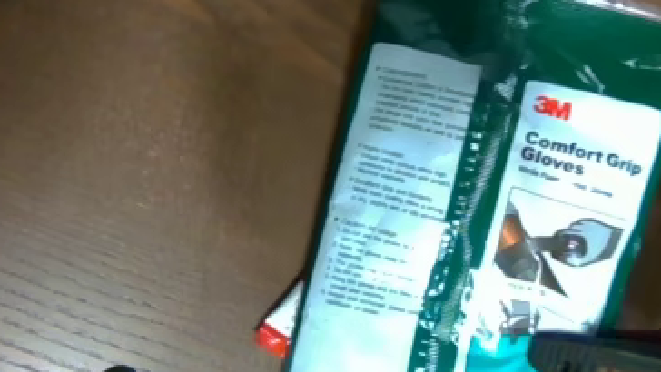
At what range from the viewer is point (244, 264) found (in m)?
0.275

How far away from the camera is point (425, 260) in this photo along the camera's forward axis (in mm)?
254

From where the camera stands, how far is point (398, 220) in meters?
0.258

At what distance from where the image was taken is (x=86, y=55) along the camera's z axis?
0.867 ft

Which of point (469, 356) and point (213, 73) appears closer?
point (469, 356)

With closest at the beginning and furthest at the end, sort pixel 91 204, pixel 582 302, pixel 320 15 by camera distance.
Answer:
pixel 582 302
pixel 91 204
pixel 320 15

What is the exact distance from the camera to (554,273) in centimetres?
24.2

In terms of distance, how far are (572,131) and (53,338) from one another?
9.25 inches

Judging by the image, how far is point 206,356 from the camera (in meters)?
0.270

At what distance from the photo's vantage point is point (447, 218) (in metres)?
0.253

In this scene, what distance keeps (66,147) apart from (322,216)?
0.113 meters

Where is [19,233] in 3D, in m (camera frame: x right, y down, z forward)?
(-0.128, 0.020, 0.257)

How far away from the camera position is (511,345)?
0.811ft

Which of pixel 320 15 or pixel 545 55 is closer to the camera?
pixel 545 55

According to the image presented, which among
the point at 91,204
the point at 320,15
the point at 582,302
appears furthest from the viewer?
the point at 320,15

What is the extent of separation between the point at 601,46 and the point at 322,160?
0.135 metres

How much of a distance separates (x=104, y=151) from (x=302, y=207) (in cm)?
8.9

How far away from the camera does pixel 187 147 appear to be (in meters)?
0.272

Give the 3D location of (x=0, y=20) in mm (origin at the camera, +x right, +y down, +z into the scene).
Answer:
(-136, -68, 258)

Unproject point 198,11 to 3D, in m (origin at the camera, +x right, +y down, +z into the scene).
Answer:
(-0.059, -0.079, 0.275)

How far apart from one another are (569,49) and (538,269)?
0.095 m

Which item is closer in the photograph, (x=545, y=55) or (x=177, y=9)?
(x=545, y=55)

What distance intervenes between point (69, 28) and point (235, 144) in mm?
84
